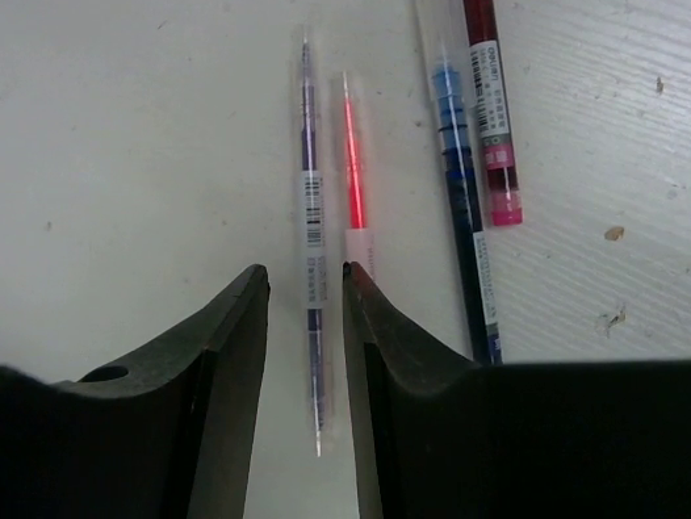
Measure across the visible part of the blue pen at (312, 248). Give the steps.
Real span ≈ 15.4 cm
Endpoints: (304, 26), (321, 449)
Span in pixels = √((321 - 304)² + (449 - 26)²) = 423 px
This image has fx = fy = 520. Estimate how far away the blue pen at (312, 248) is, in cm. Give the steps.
Distance from the camera = focal length · real span / span in pixels = 520 · 15.4 / 423 = 18.9 cm
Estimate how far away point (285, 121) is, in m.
0.191
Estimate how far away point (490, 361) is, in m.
0.167
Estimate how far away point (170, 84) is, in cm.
20.5
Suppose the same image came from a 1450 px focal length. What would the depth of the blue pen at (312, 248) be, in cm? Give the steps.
Distance from the camera = focal length · real span / span in pixels = 1450 · 15.4 / 423 = 52.8 cm
